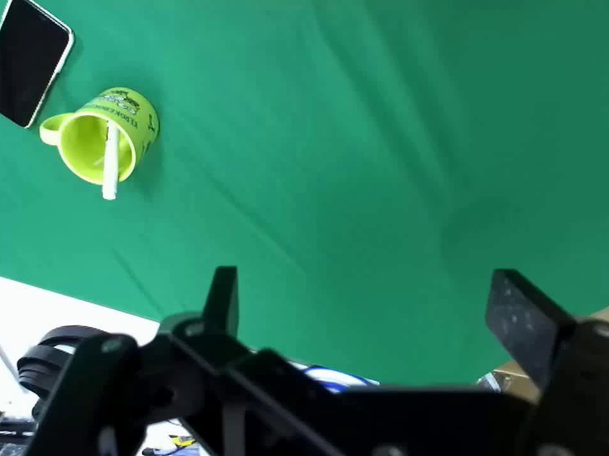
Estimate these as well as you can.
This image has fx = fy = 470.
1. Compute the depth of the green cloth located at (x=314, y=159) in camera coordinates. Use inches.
about 23.8 in
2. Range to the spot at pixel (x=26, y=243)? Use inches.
about 27.1 in
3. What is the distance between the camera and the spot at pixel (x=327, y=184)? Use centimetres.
about 62.5 cm
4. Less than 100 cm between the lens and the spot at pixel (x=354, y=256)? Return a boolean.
true
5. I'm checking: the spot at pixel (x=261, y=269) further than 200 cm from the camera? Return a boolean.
false
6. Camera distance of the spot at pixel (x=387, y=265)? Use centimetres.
about 69.7 cm
